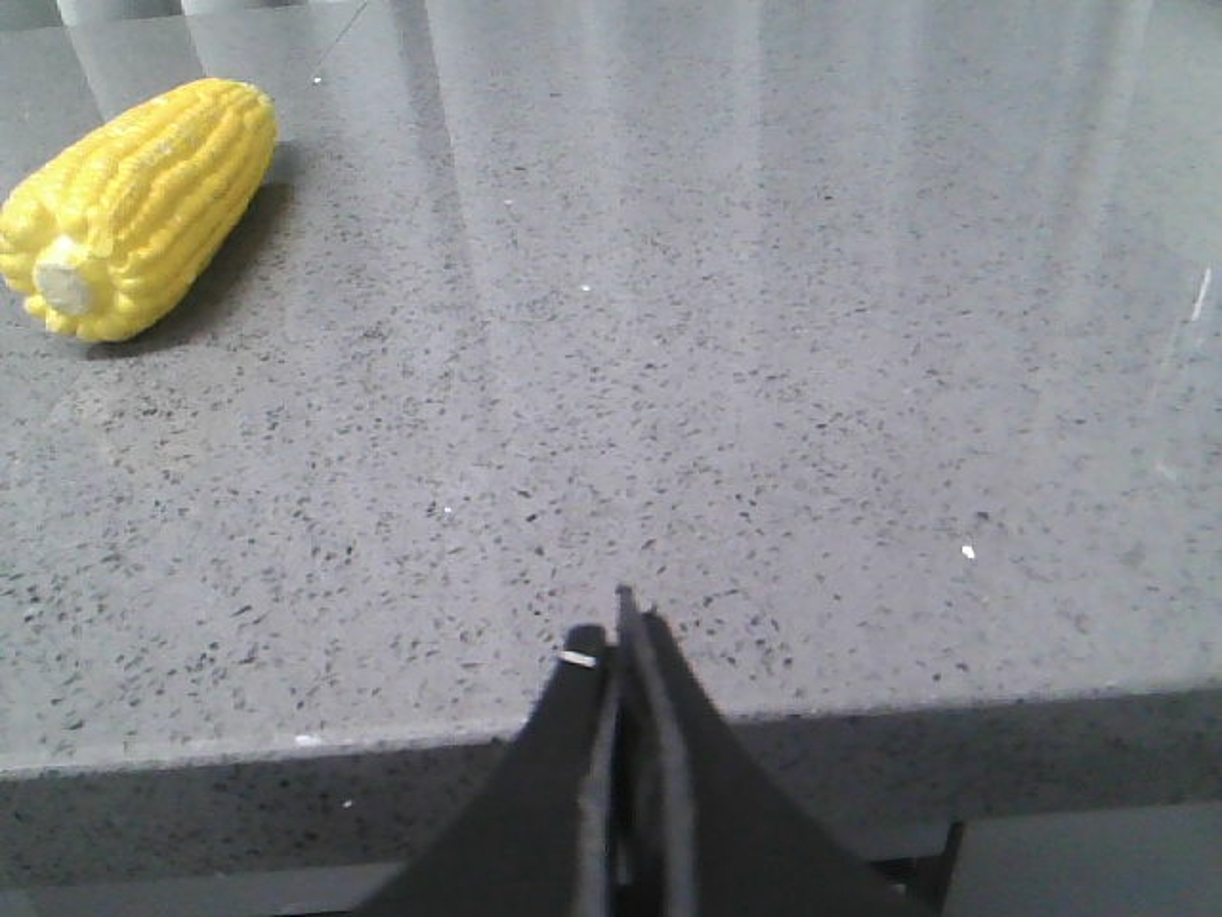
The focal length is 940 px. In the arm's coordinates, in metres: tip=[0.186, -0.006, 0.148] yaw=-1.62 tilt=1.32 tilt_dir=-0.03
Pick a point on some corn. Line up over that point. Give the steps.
Corn: pixel (107, 234)
Where the gripper would land: (660, 887)
Error right in the picture ≈ -0.141 m
Error up in the picture ≈ 0.170 m
Picture right, in the arm's axes = (cos(yaw), sin(yaw)) = (cos(-1.62), sin(-1.62)) = (-0.049, -0.999)
Picture up, in the arm's axes = (-sin(yaw), cos(yaw)) = (0.999, -0.049)
Move = error right × picture right + error up × picture up = -0.141 × (-0.049, -0.999) + 0.170 × (0.999, -0.049) = (0.177, 0.133) m
Goal = tip + move = (0.186, -0.006) + (0.177, 0.133) = (0.363, 0.127) m
Length of the move = √(0.177² + 0.133²) = 0.221 m
Already lined up (within 0.02 m)? 0.221 ≥ 0.02, so no
